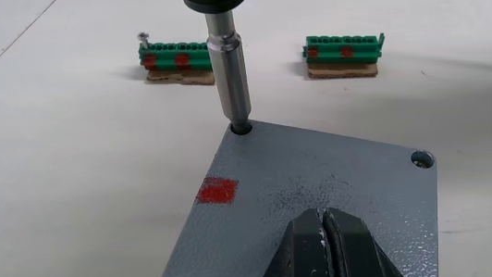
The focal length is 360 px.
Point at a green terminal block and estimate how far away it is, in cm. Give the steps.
Location: (322, 49)
Edges: (303, 51), (381, 48)
Size in the image = sqrt((381 - 303)**2 + (51 - 48)**2) = 78 px
True size ~ 4.6 cm
Depth = focal length * true size / size in the image = 360 * 4.6 / 78 = 21.2 cm
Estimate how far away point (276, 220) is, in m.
0.104
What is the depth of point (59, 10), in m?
0.247
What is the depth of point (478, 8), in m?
0.265
